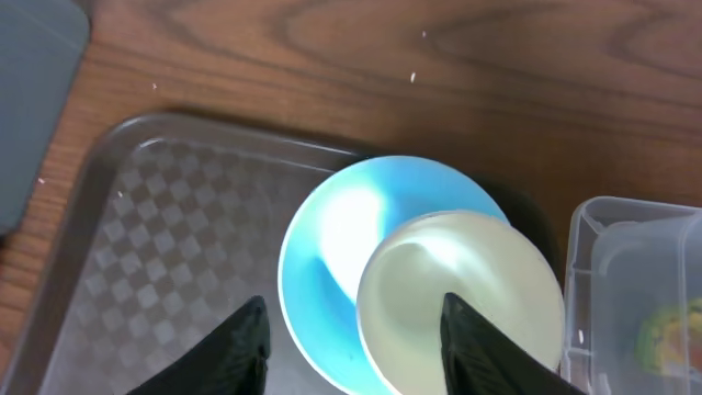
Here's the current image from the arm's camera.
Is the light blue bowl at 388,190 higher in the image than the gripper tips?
yes
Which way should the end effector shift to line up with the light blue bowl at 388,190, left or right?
right
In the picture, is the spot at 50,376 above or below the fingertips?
below
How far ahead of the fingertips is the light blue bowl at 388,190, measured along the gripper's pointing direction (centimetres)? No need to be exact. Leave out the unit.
10
